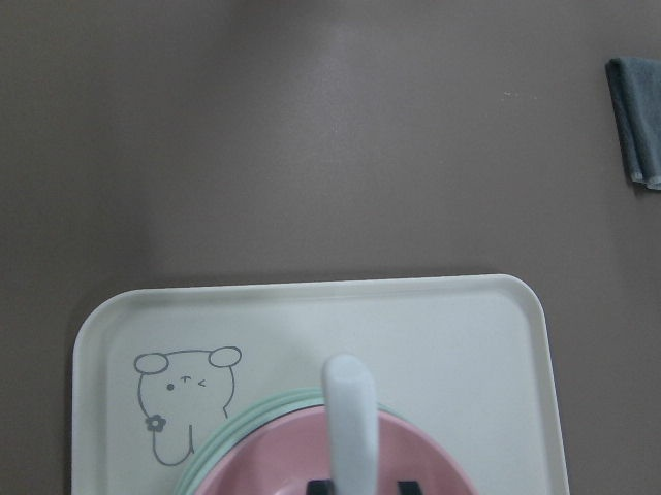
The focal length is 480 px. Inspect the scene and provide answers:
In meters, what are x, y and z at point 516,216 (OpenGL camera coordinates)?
(0.145, 0.027, -0.376)

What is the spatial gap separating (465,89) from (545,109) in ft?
0.255

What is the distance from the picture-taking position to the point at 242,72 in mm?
327

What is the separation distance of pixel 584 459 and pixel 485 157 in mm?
238

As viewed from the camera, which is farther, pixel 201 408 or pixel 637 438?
pixel 637 438

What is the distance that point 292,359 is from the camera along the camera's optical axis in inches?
11.83

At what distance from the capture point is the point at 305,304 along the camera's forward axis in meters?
0.309

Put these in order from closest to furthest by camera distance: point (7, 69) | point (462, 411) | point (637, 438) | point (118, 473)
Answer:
point (118, 473), point (7, 69), point (462, 411), point (637, 438)

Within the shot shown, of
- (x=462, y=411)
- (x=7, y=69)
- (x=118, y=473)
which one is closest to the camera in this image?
(x=118, y=473)

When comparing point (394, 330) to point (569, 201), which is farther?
point (569, 201)

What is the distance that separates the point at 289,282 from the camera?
0.310 m

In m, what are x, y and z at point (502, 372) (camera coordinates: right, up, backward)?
(0.123, -0.088, -0.344)

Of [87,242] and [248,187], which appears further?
[248,187]

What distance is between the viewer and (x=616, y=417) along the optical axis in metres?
0.370

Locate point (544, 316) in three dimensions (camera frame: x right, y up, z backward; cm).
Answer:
(16.3, -5.0, -36.7)

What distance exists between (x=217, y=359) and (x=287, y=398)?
0.048 m

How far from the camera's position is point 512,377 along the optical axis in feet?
1.137

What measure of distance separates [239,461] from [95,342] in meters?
0.109

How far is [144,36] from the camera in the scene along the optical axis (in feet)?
1.021

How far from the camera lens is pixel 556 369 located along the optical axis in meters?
0.361

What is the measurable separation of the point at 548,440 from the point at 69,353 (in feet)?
1.053

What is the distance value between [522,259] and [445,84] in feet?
0.490

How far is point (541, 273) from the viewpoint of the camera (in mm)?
373
